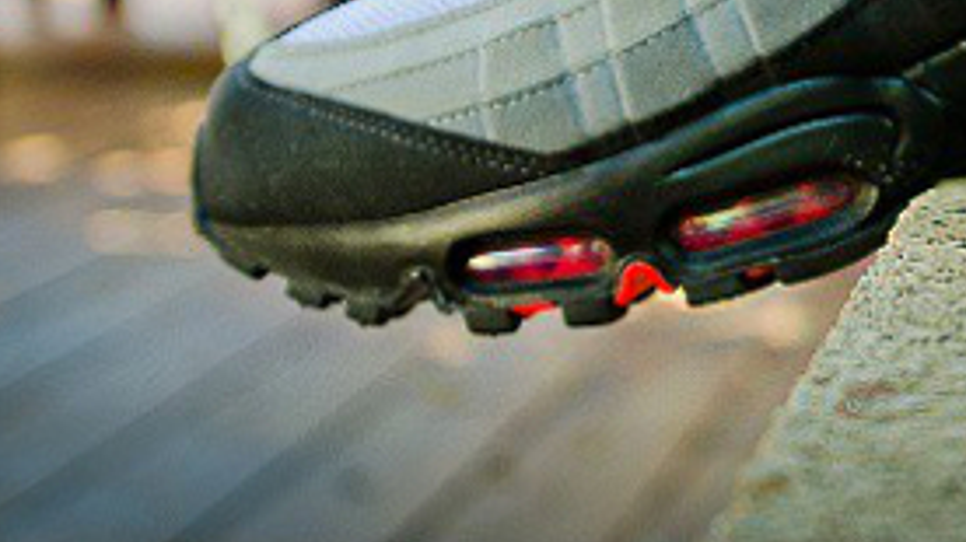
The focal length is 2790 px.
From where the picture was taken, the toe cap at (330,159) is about 53.4 centimeters away.
